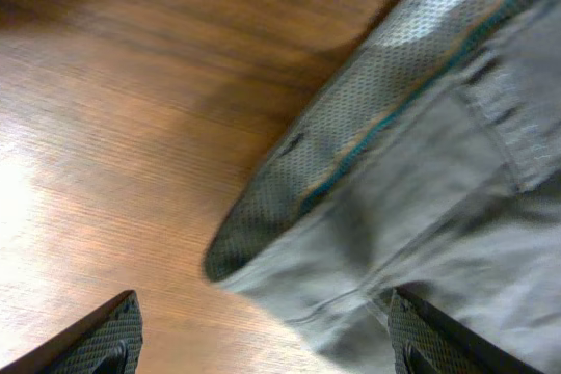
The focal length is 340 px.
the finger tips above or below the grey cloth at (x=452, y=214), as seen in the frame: Below
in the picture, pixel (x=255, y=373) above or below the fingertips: Below
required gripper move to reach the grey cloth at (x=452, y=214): Right by 0.071 m / up by 0.006 m / forward by 0.041 m
